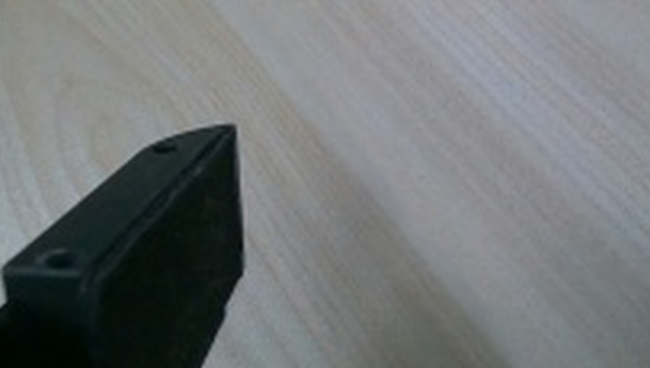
does point (78, 276) sit further than 4 cm away from the lens
Write 1 for yes and 0 for no.

1

does point (187, 49) sit further than 10 cm away from the lens
Write 1 for yes and 0 for no.

1

does point (120, 14) sit further than 12 cm away from the lens
Write 1 for yes and 0 for no.

1

does point (283, 171) sit further than 20 cm away from the lens
Write 1 for yes and 0 for no.

0

